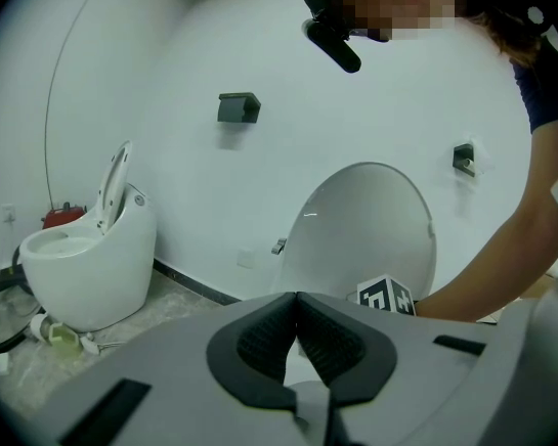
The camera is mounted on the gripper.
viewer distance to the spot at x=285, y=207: 72.0 cm
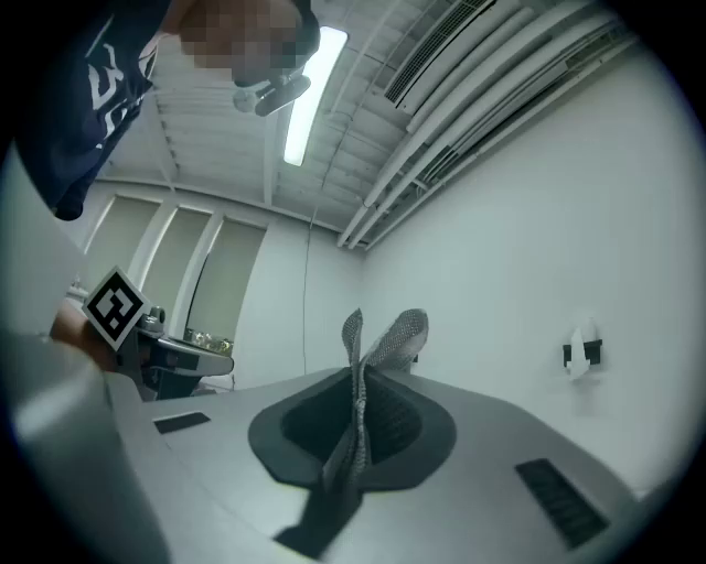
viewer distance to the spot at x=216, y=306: 198.8 cm
